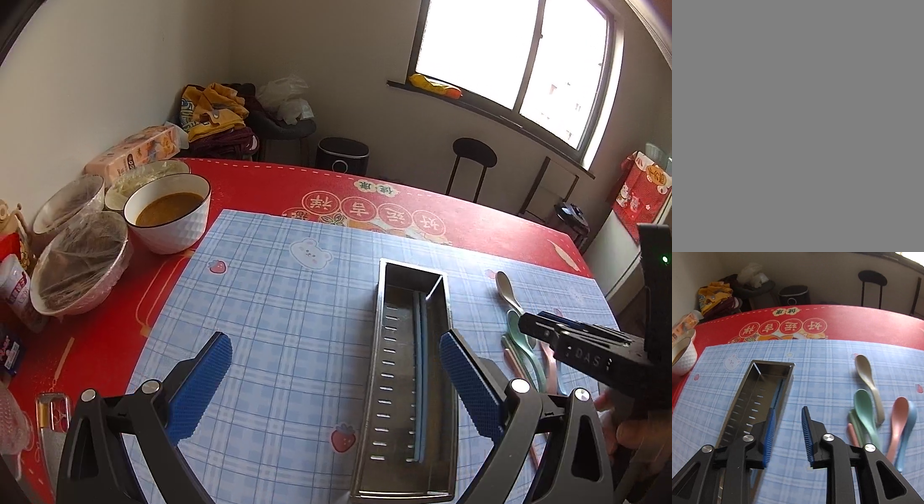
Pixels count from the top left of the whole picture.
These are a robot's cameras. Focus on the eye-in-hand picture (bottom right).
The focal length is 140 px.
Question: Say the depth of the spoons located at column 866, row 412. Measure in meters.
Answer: 0.212 m

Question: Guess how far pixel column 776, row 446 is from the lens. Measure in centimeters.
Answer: 21.2 cm

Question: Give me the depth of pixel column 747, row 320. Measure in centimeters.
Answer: 46.3 cm

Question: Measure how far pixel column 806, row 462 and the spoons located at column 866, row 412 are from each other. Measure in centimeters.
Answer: 13.3 cm

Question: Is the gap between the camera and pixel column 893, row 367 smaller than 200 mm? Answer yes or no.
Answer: no

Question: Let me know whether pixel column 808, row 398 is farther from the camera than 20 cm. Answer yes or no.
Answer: yes

